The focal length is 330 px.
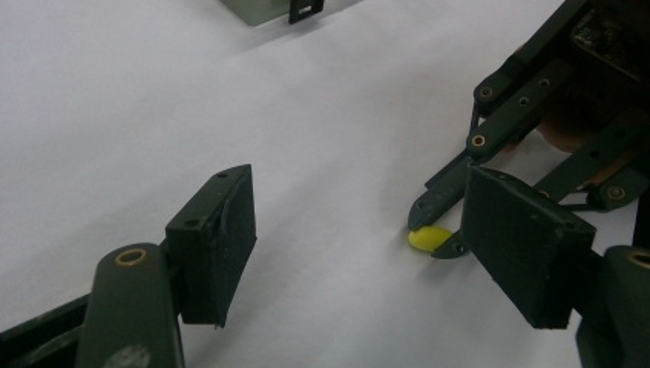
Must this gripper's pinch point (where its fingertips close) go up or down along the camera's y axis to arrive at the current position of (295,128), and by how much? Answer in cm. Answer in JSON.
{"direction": "up", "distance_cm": 3.1}

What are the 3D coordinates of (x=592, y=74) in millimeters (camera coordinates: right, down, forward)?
(112, -46, 139)

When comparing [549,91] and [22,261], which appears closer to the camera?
[22,261]

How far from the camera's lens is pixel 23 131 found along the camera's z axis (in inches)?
5.09

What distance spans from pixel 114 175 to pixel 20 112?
0.149 ft

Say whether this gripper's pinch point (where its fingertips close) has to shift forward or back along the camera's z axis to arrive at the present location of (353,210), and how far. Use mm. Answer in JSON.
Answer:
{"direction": "forward", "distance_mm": 48}

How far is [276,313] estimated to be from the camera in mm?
127

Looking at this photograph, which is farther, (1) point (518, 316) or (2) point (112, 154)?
(1) point (518, 316)

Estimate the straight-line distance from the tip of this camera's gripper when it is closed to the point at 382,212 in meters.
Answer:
0.057

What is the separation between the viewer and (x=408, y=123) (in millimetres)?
200

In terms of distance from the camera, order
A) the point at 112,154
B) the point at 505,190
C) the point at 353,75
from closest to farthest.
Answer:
the point at 505,190
the point at 112,154
the point at 353,75

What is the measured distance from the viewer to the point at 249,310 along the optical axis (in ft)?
0.407

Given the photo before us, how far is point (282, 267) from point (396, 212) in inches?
2.52

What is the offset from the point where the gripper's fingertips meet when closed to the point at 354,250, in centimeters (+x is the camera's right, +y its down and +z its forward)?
(0.4, 2.8, 3.8)

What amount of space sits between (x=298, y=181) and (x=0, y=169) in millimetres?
112

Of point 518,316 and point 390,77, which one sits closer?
point 518,316

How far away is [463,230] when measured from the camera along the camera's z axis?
0.108m

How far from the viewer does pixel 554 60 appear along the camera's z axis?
0.465ft

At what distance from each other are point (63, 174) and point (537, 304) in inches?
6.26

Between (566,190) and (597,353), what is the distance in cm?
9.2

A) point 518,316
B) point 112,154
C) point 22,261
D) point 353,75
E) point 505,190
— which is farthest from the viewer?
point 353,75

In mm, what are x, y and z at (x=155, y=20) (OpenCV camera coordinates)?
(-91, -88, 177)

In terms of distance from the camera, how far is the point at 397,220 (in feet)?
0.540

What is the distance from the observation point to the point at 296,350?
0.123m

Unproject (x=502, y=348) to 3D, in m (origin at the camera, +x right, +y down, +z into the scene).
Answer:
(0.080, 0.074, 0.149)

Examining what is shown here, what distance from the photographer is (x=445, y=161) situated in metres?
0.195

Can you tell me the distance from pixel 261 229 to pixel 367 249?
49 millimetres
